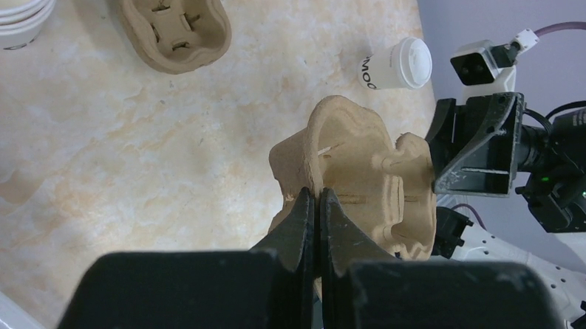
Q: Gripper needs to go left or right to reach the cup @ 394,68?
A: Going by the photo, right.
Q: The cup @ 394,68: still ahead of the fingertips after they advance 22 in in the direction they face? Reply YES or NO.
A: NO.
